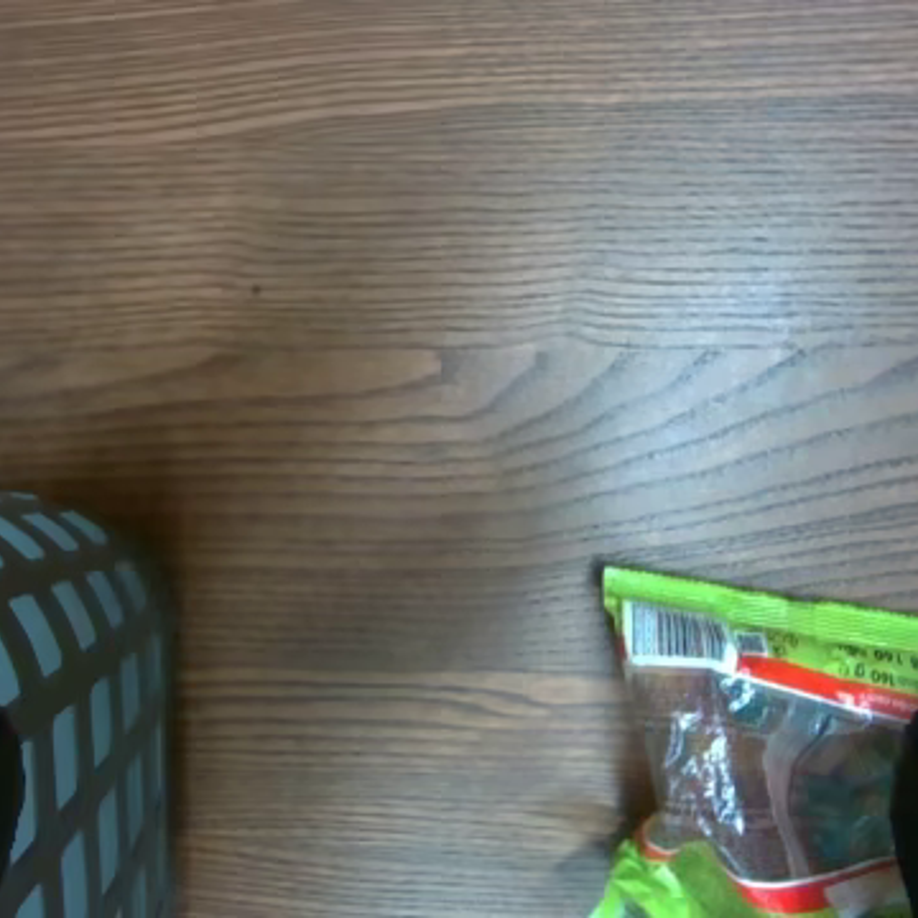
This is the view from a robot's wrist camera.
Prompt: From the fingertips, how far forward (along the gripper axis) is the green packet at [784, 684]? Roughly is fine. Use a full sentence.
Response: The green packet at [784, 684] lies ahead of the gripper tips, along the gripper axis, by 0.16 metres.

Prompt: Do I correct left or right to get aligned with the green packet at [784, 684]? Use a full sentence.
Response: For alignment with the green packet at [784, 684], the direction of travel is right.

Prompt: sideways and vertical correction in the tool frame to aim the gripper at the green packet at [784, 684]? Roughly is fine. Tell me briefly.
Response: You'd move 0.12 metres right and 0.13 metres down.

